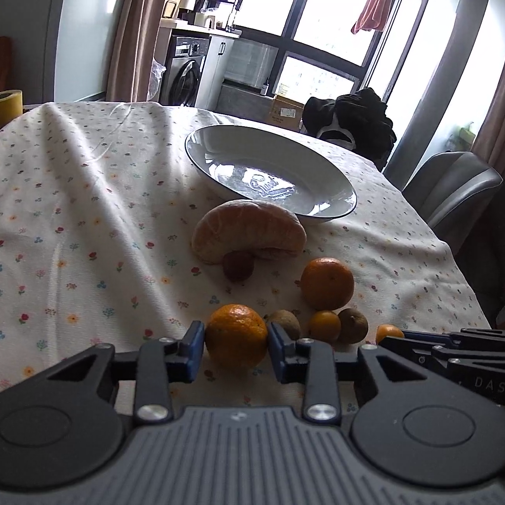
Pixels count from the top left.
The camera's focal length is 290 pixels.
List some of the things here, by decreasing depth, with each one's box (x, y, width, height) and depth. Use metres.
- cardboard box: [266, 95, 38, 37]; 2.281 m
- washing machine: [159, 35, 51, 71]; 1.464 m
- gray chair: [402, 152, 101, 102]; 0.946 m
- white oval plate: [185, 125, 172, 99]; 0.359 m
- pale pink bread roll: [191, 200, 115, 64]; 0.226 m
- brown round nut: [222, 251, 32, 31]; 0.218 m
- brown round nut: [338, 308, 30, 36]; 0.200 m
- brown round nut: [266, 310, 35, 30]; 0.185 m

